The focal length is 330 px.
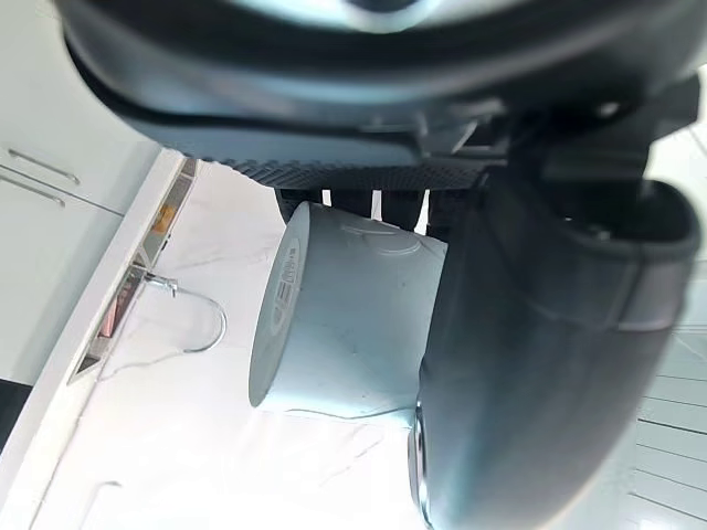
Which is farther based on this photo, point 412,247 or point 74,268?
point 74,268

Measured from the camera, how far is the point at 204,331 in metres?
1.32

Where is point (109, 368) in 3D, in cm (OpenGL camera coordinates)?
(-90.8, -30.5, -115.9)

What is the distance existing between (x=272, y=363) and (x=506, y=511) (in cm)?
6.6

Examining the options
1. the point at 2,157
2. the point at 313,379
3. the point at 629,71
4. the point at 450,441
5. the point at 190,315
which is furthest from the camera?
the point at 190,315

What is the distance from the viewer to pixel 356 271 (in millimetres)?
97

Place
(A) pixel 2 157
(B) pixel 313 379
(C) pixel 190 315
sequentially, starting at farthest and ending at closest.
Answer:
(C) pixel 190 315
(A) pixel 2 157
(B) pixel 313 379

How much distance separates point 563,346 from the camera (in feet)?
0.16

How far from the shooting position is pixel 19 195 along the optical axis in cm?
66.7

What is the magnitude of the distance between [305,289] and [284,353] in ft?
0.06

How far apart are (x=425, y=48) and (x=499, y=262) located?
0.03 meters

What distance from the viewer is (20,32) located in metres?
0.67

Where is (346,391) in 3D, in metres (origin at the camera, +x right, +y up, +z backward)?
(-0.006, -0.031, -0.092)

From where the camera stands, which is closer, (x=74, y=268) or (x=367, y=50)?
(x=367, y=50)

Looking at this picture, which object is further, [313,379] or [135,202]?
[135,202]

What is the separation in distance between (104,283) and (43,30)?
567mm

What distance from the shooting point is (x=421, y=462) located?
0.256ft

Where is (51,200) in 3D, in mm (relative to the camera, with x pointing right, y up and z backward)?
(-671, 170, -694)

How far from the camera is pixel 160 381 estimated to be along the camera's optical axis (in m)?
1.24

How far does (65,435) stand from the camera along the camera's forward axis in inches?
42.83

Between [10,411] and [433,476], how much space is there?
93.4 centimetres

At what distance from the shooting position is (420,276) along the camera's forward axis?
0.330ft

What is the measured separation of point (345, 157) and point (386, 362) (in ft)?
0.18
